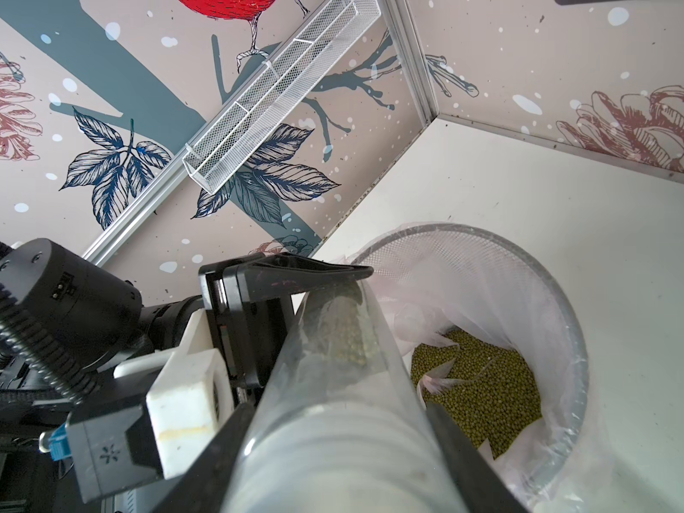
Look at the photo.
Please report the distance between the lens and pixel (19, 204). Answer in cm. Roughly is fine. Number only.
47
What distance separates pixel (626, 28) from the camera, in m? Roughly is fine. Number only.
0.40
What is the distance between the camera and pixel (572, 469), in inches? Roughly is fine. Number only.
8
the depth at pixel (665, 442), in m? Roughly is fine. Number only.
0.34
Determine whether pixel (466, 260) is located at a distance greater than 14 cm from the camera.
yes
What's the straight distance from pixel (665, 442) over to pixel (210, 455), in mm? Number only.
511
